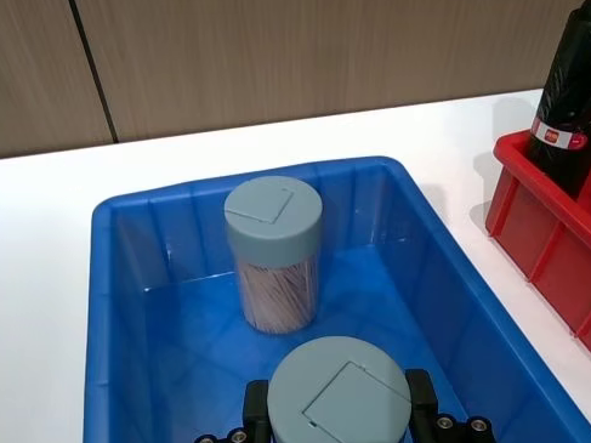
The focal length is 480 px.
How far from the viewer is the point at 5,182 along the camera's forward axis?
0.40 meters

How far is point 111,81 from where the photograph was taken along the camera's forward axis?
0.41 meters

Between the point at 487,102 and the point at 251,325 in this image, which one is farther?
the point at 487,102

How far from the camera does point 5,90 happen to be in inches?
15.53

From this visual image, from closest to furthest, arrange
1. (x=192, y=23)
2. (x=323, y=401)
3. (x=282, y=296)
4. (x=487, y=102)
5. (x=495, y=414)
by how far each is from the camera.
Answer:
(x=323, y=401)
(x=495, y=414)
(x=282, y=296)
(x=192, y=23)
(x=487, y=102)

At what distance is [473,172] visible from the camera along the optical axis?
0.41 m

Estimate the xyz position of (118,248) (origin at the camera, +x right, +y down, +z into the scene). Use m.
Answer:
(-0.093, 0.014, 0.255)

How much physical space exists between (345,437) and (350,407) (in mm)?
10

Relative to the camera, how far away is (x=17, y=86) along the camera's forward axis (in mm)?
396

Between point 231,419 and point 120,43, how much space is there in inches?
12.10

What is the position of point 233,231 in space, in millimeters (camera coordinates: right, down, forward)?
(-29, 5, 229)

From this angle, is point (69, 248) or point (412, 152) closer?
point (69, 248)

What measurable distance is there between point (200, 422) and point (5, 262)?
0.19m

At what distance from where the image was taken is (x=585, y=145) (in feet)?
0.89

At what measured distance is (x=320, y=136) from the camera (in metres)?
0.46

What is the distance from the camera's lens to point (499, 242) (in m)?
0.34

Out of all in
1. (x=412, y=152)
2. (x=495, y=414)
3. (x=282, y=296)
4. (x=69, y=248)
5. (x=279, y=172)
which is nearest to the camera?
(x=495, y=414)

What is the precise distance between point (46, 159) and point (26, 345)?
0.20 m

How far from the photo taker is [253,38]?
41.9 centimetres

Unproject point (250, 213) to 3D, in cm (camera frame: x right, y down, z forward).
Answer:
(-2.1, -0.4, 23.4)

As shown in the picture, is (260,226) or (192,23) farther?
(192,23)

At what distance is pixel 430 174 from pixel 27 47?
0.34m

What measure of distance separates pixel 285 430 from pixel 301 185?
0.421ft
